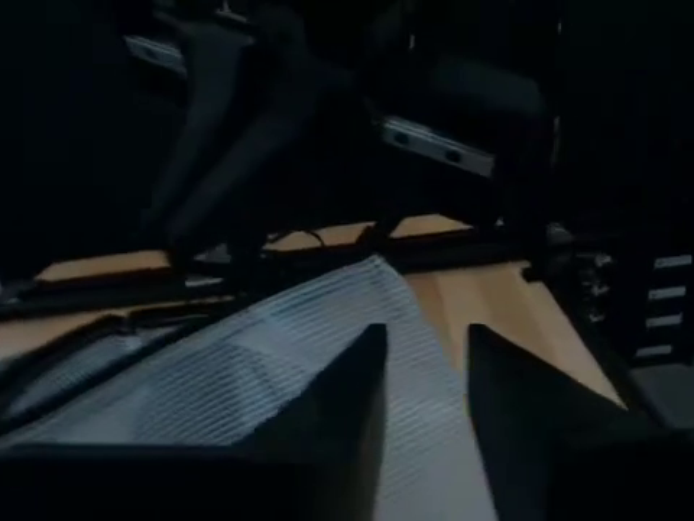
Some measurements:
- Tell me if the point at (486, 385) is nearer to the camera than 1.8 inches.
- no
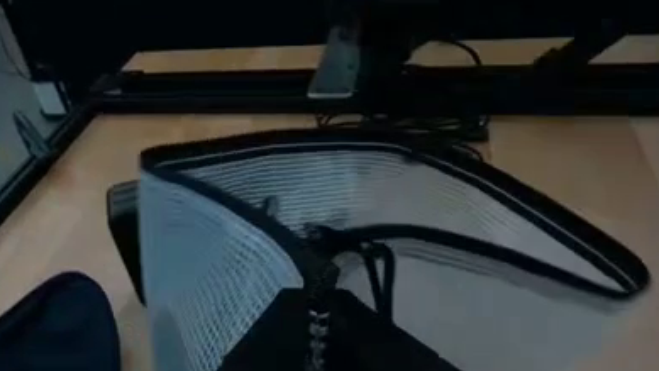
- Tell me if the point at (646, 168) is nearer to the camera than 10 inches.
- no
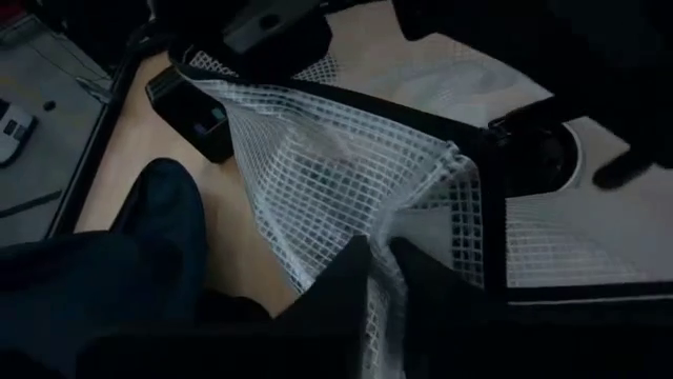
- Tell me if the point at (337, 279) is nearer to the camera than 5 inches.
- yes
